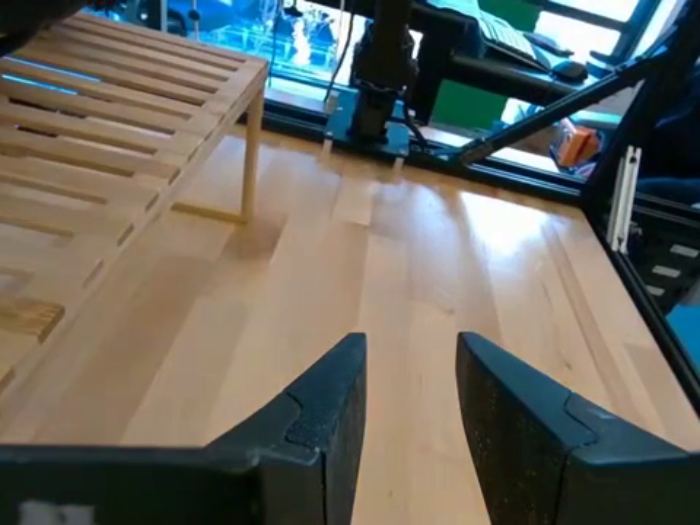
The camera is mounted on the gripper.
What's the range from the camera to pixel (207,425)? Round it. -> 32 centimetres.
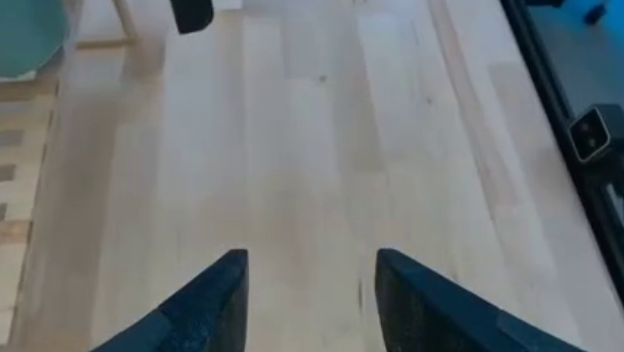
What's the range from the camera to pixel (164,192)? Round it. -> 47 centimetres.
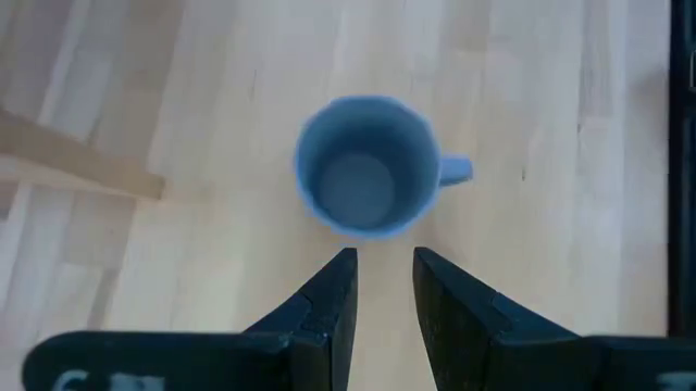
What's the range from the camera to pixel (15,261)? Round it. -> 28 centimetres.
